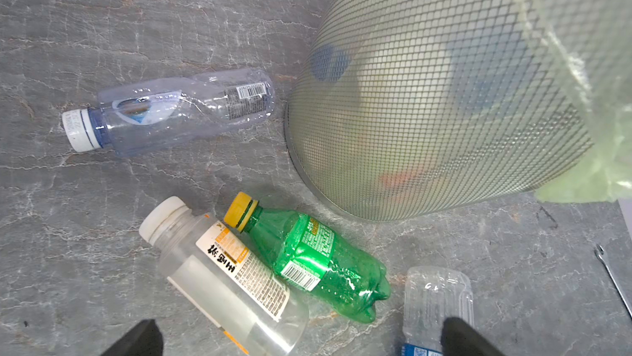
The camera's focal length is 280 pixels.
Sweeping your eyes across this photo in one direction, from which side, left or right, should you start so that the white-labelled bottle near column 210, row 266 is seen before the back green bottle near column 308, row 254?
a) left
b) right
a
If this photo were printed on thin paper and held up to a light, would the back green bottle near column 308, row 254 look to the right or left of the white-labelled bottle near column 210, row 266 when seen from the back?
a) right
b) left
b
